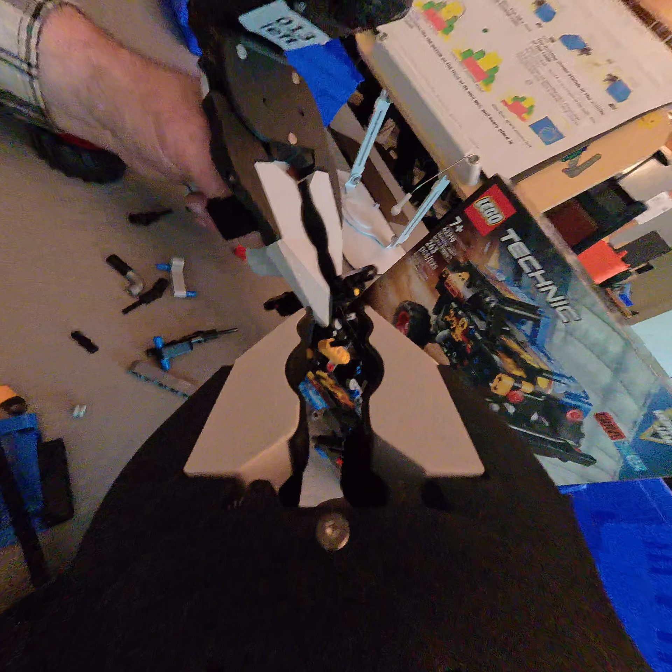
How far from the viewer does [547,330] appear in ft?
0.759

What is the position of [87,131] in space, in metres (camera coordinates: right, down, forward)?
(-0.154, -0.126, 0.174)

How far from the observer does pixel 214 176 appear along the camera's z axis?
158 millimetres

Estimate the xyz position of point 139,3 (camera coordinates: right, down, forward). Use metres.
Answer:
(-0.271, -0.457, 0.388)

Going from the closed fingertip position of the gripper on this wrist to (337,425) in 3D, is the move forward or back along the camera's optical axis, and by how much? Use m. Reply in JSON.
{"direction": "forward", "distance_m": 0.032}

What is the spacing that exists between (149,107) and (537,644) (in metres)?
0.236

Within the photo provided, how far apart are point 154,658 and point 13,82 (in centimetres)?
25.9

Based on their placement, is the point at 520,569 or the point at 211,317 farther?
the point at 211,317

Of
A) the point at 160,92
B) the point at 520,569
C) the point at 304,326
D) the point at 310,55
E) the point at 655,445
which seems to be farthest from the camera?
the point at 310,55

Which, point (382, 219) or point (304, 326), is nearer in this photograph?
point (304, 326)

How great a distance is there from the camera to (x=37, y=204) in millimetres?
195

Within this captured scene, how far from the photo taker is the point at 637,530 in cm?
41.7

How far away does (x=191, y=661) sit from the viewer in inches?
1.44

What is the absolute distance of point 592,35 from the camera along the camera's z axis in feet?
1.057

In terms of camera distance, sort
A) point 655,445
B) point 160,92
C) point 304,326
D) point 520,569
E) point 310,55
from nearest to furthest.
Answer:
point 520,569 < point 304,326 < point 160,92 < point 655,445 < point 310,55

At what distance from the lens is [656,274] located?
4.909 m

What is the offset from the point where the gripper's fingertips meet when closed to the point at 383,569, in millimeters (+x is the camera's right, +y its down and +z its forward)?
(7, 52, -108)

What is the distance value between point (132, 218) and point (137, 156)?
6.3 cm

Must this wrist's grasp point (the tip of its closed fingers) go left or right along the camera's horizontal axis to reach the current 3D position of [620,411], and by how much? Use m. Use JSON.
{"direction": "right", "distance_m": 0.215}

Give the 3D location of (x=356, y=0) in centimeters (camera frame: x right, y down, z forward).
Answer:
(0.9, -13.9, 11.6)

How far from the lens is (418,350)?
0.101m

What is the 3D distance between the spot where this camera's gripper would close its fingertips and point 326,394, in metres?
0.059

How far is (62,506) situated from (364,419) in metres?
0.158

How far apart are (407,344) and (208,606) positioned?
85 millimetres

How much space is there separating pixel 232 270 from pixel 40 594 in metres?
0.228

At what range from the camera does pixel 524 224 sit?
22.4cm

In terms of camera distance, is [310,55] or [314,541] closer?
[314,541]
